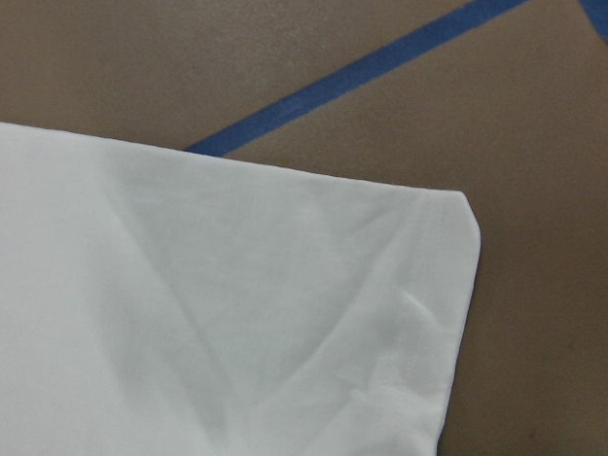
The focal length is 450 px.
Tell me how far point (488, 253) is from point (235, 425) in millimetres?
118

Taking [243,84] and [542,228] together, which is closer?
[542,228]

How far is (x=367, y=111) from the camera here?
179mm

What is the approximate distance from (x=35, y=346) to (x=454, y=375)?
17.2 centimetres

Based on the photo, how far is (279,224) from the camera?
0.591ft

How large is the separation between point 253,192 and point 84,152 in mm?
77

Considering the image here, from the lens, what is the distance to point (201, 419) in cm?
17.9

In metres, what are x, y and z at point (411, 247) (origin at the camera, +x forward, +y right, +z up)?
(0.172, 0.041, -0.007)

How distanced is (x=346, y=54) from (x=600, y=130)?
0.101 meters

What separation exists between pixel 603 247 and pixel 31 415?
0.237 meters

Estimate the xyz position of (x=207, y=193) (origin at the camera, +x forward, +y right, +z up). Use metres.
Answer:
(0.185, -0.040, 0.014)

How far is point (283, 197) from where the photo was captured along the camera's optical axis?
0.181 meters

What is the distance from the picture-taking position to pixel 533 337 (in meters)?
0.165

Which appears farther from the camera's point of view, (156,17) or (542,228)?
(156,17)

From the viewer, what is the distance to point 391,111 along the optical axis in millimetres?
178

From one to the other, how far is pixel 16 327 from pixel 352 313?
0.471ft

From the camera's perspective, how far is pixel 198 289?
183 millimetres

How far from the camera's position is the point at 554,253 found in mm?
166

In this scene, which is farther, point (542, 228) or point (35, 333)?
point (35, 333)

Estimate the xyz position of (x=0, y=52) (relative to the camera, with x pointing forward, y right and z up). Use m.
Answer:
(0.205, -0.138, 0.080)

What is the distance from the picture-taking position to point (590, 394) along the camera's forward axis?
161 mm
